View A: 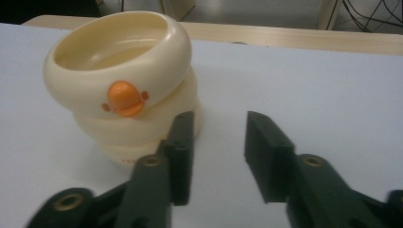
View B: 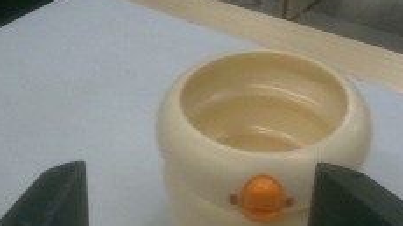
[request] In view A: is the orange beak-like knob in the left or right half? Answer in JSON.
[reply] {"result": "left"}
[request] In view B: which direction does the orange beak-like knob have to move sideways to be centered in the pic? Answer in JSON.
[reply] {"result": "left"}
